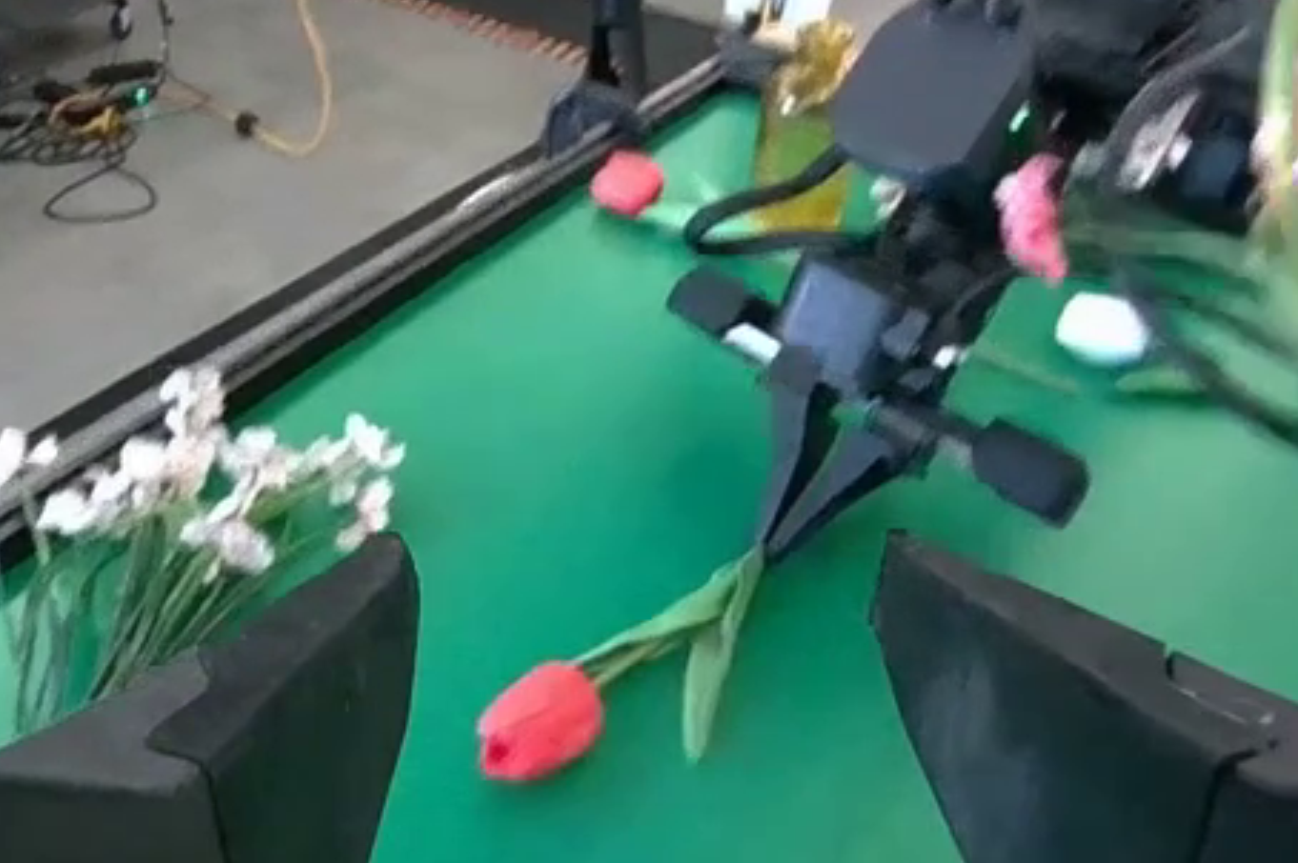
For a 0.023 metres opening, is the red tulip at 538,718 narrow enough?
No.
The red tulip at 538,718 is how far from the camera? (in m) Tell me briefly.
The depth is 0.329 metres.
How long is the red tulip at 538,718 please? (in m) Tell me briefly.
0.051 metres or so.
